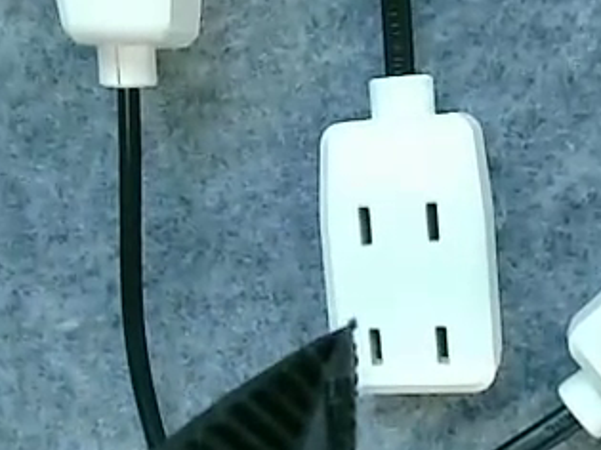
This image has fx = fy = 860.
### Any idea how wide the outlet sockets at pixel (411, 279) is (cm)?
3.3 centimetres

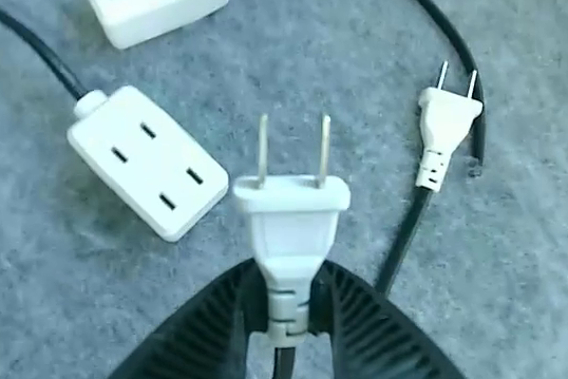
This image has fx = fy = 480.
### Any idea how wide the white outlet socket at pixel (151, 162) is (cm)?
3.0 centimetres

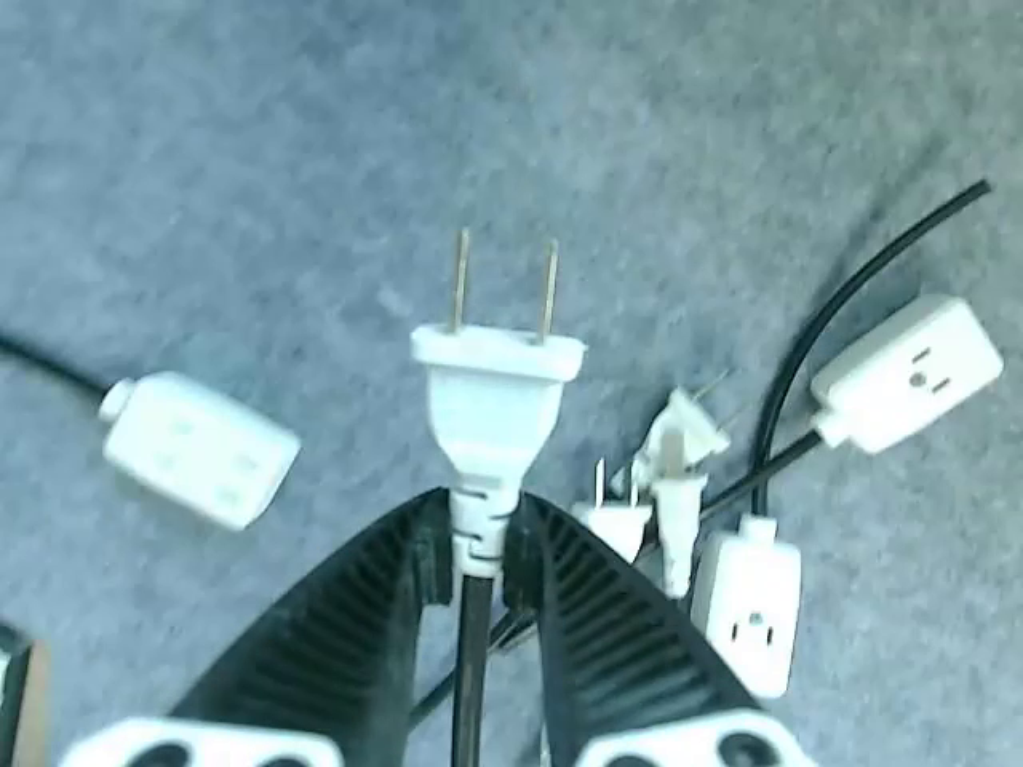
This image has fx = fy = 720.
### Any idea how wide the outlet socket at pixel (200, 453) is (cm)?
3.7 centimetres

